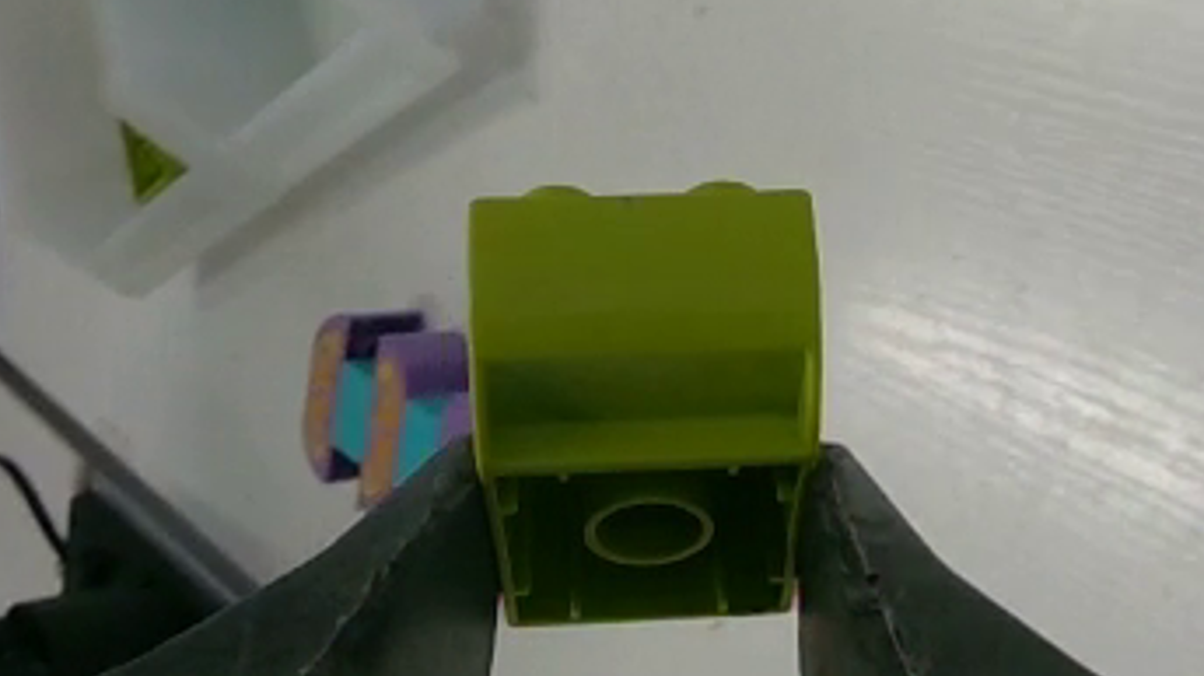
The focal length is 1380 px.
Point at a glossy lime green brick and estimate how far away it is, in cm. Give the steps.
Pixel: (645, 327)
Edges: (475, 408), (818, 400)
Span in pixels = √((818 − 475)² + (408 − 400)²) = 343 px
Real span ≈ 3.2 cm
Depth = focal length × real span / span in pixels = 1380 × 3.2 / 343 = 12.9 cm
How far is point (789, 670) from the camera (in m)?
0.388
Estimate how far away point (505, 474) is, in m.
0.127
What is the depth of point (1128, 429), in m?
0.315
